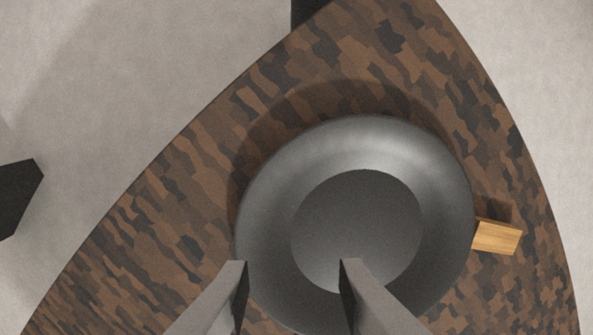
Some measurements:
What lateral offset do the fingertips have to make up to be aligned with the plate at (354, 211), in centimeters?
Right: 5.2 centimeters.
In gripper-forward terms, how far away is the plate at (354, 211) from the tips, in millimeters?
107 millimeters.
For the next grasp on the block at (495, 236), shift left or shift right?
Right.
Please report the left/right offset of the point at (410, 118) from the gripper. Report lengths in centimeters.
Right: 10.0 centimeters.
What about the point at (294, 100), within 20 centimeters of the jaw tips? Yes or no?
Yes.
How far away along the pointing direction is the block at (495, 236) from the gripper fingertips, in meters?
0.092 meters.
